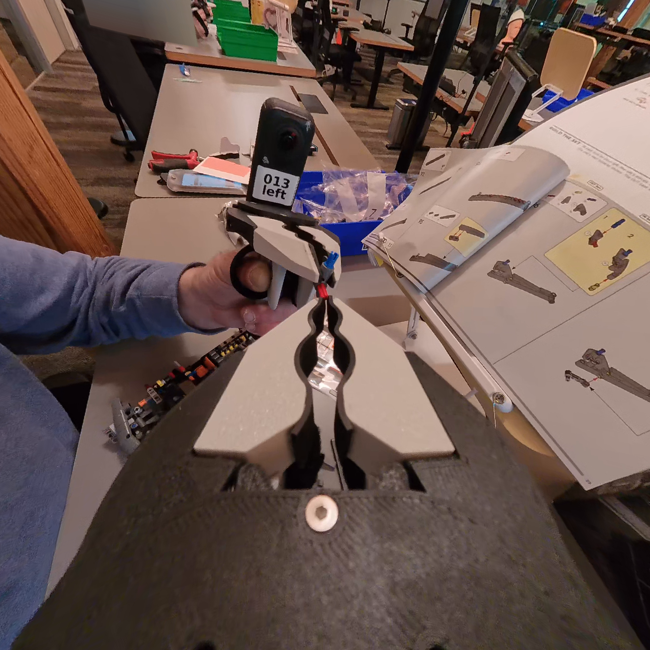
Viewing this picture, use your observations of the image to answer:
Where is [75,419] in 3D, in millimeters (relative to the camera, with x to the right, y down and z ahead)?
(-405, 154, 443)

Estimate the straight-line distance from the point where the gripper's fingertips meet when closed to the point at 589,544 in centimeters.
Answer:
50.3

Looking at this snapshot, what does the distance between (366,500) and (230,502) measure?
25mm

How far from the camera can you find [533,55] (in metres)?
2.514

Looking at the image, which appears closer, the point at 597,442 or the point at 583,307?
the point at 597,442

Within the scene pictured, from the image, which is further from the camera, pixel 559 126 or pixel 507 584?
pixel 559 126

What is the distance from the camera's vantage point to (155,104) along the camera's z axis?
3.421 ft

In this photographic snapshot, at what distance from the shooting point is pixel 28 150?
1.720ft

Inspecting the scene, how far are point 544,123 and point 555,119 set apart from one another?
12 millimetres

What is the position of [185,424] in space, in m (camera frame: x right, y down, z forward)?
(-0.036, 0.025, 0.069)

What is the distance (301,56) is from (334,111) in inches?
30.13

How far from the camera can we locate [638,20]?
4.325 m

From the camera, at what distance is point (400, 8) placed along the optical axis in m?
4.896

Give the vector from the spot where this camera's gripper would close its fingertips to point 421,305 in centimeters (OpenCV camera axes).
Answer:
(12.2, -1.0, 19.5)

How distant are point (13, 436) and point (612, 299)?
0.626 meters

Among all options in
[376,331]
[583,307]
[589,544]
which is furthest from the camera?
[589,544]

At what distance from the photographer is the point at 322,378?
45.9cm

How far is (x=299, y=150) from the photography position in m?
0.237

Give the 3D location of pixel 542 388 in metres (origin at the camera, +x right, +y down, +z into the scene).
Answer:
(0.220, 0.064, 0.276)

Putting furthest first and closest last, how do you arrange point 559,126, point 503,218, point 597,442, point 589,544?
point 589,544, point 559,126, point 503,218, point 597,442

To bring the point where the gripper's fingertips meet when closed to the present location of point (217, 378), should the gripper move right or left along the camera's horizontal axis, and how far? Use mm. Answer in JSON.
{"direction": "left", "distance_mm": 33}

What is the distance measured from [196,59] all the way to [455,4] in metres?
1.265

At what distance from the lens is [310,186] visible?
2.271 ft

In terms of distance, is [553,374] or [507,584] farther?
[553,374]

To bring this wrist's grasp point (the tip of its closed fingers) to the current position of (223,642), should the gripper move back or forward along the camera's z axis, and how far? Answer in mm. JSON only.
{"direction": "back", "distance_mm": 116}

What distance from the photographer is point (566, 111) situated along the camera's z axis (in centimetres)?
33.9

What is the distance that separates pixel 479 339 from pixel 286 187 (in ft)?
0.866
